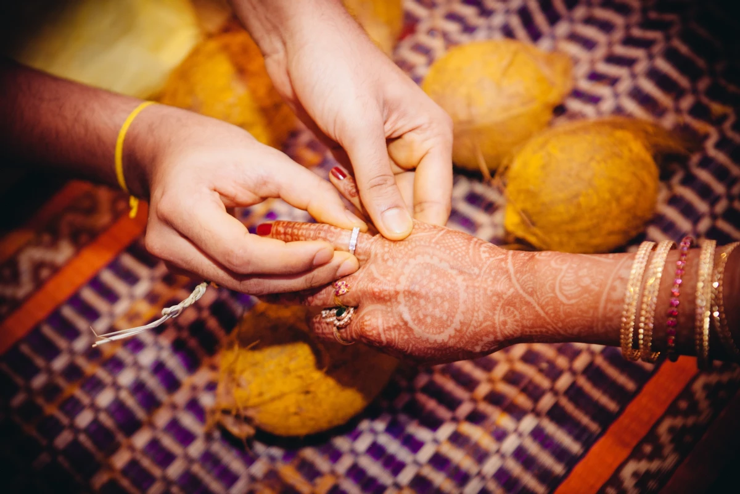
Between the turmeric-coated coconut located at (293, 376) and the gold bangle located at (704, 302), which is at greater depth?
That's the turmeric-coated coconut.
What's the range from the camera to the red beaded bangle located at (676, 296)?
Looks like 25.3 centimeters.
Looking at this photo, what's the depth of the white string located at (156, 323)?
About 29.7 centimeters from the camera.
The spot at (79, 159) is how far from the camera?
Depth: 39.3 centimeters.
